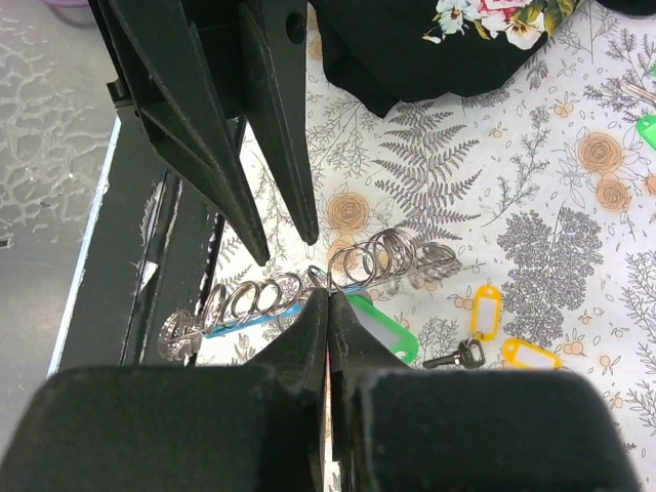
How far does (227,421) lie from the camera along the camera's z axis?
0.031 m

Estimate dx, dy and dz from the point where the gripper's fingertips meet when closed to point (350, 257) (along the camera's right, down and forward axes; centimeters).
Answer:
(1.7, -1.2, 21.5)

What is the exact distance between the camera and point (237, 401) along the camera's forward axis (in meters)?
0.032

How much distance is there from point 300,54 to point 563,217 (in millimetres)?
309

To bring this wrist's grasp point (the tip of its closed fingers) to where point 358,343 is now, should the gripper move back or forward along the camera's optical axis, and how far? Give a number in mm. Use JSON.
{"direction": "back", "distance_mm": 56}

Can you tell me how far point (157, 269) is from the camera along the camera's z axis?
375 millimetres

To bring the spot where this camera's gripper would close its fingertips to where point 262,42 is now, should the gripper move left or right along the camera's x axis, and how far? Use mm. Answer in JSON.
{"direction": "left", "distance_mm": 23}

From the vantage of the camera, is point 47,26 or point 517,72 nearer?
point 517,72

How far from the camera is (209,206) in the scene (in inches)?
15.08

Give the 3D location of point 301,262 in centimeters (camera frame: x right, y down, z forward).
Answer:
(-2.7, 1.1, 36.7)

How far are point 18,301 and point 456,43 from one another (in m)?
0.469

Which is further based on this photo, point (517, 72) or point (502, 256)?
point (517, 72)

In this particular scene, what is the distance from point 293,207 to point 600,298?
310 mm

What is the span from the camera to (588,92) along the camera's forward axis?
37.7cm

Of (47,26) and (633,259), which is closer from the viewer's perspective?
(633,259)

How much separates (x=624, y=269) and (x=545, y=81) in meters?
0.189

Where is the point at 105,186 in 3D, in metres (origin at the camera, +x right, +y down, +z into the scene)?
(-0.224, -0.064, 0.393)

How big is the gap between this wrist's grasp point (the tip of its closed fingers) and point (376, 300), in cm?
21.3

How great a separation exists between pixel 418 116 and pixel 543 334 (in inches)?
8.97

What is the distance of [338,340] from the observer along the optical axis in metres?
0.096

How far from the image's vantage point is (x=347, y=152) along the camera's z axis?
1.259 ft

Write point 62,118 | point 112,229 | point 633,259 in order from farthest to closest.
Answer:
point 62,118 → point 112,229 → point 633,259

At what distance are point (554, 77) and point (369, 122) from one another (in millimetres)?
183

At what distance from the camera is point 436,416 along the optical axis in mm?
32

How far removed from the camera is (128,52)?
0.143 m

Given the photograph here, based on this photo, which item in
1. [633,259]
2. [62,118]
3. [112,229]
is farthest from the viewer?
[62,118]

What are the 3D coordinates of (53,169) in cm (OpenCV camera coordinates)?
(-28.1, -8.2, 40.1)
